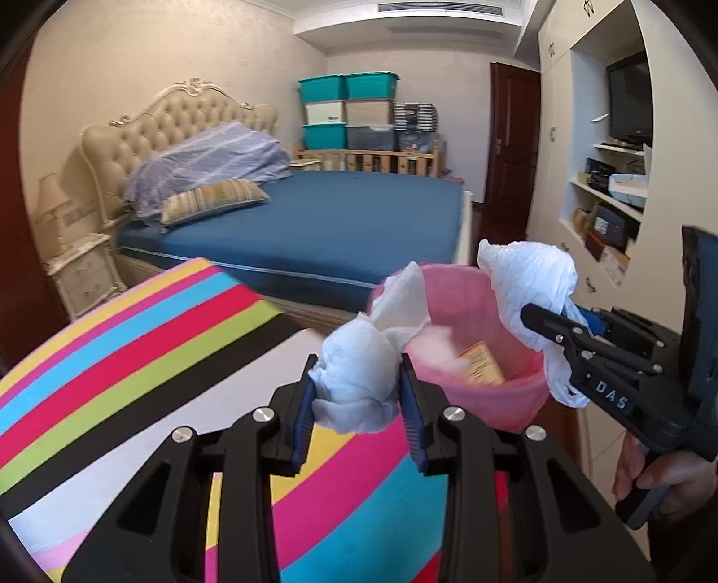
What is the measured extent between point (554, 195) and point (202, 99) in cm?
279.0

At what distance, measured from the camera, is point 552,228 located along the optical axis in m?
1.585

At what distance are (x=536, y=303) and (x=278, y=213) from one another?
3.588 feet

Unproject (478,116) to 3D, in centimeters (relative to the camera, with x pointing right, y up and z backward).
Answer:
(150.3, 223.8, -274.2)

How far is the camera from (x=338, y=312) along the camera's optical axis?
0.797 metres

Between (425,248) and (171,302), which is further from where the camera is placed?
(425,248)

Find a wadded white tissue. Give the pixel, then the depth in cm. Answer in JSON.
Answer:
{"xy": [359, 363], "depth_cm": 9.2}

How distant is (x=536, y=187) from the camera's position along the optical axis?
6.599 ft

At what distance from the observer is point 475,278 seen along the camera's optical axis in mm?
371

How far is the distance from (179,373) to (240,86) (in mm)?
2834

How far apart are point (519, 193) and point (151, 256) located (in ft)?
12.054

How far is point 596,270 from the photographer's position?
35.07 inches

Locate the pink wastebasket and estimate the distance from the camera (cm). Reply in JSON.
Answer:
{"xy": [493, 403], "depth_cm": 20.0}

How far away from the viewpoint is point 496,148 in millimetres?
2719

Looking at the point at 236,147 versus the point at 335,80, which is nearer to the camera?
the point at 236,147

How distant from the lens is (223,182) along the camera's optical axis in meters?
1.160

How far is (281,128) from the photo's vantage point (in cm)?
261.2

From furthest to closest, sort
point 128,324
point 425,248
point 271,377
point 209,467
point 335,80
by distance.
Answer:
point 335,80
point 425,248
point 128,324
point 271,377
point 209,467

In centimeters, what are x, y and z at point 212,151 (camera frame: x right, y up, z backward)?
(-91.7, 89.1, -139.4)
